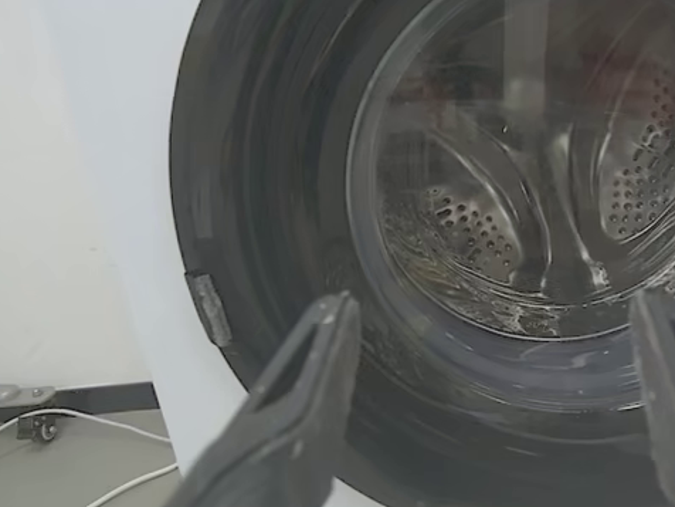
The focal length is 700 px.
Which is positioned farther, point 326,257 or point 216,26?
point 326,257

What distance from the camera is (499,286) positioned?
511 mm

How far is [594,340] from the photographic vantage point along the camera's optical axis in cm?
50.9

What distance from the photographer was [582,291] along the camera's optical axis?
0.503m

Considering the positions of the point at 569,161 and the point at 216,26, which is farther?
the point at 569,161

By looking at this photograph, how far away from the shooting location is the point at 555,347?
1.693ft

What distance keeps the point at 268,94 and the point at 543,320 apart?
10.07 inches

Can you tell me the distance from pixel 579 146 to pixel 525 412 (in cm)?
19.2

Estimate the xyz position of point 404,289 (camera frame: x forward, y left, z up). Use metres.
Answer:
(0.501, -0.047, -0.025)

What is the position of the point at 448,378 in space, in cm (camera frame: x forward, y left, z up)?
(49.2, -7.7, -8.9)

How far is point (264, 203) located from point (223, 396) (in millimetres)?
153

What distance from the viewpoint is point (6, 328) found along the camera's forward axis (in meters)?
1.261

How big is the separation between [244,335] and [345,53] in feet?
0.605

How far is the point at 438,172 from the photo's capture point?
47.9cm

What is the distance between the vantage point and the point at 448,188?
48.4 centimetres

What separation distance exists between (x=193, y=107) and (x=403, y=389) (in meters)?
0.220

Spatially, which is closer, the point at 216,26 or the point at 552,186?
the point at 216,26

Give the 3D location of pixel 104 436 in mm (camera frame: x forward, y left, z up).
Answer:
(1232, 366, -296)

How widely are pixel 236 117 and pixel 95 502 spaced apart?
32.29 inches

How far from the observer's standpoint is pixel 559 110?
1.471 ft

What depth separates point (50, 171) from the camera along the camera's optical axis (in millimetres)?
1133
